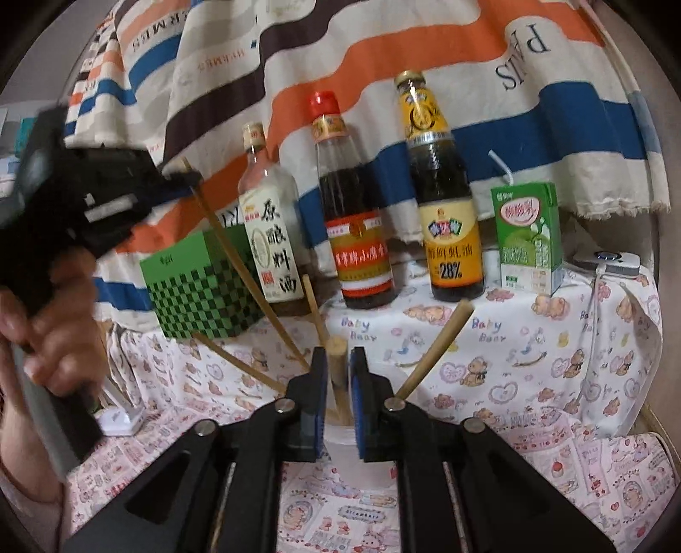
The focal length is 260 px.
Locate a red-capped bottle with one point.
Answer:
(358, 230)

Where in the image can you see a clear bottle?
[270, 238]

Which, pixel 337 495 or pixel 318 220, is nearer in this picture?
pixel 337 495

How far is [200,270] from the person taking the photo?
27.7cm

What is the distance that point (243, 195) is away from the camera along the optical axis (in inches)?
11.49

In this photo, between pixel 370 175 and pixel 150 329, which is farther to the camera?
pixel 150 329

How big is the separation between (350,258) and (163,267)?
0.255 m

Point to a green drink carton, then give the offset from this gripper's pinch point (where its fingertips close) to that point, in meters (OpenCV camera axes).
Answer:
[527, 238], offset (0.180, -0.083, 0.071)

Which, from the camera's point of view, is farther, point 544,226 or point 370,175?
point 370,175

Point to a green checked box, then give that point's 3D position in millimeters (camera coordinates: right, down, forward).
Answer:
[201, 289], at (-168, 3, 287)

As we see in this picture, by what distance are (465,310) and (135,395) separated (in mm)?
750

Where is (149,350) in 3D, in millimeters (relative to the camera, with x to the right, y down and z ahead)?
(-395, 132, 428)

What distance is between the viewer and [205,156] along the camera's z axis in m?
0.326

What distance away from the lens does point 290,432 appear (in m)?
0.072

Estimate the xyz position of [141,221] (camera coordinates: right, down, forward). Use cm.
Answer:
(-15.6, -5.2, 15.7)

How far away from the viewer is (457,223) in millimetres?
217

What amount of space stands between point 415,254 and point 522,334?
178mm

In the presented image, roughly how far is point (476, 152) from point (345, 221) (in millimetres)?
168

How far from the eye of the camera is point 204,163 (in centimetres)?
33.2

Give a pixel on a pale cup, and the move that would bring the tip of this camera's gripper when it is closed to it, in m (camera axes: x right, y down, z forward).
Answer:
(340,438), offset (0.000, 0.077, 0.042)

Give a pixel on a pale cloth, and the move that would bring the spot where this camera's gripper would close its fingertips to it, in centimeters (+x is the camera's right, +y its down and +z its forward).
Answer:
[532,374], offset (20.9, 5.8, 8.4)

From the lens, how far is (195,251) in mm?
271

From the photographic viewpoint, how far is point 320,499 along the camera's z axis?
19.3 centimetres
